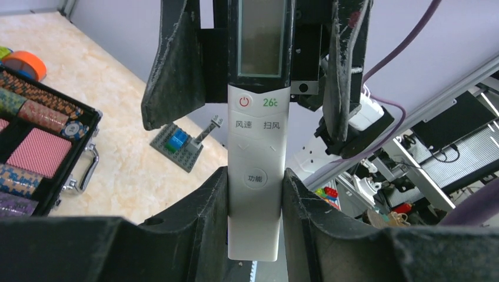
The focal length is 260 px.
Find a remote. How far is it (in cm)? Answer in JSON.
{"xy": [259, 111], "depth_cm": 12.4}
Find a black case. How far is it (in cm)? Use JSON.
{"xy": [15, 132], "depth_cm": 44.2}
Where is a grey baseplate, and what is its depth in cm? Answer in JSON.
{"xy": [184, 158], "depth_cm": 70.8}
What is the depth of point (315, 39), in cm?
17.0
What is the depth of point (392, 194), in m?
4.761
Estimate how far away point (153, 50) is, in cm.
82.6
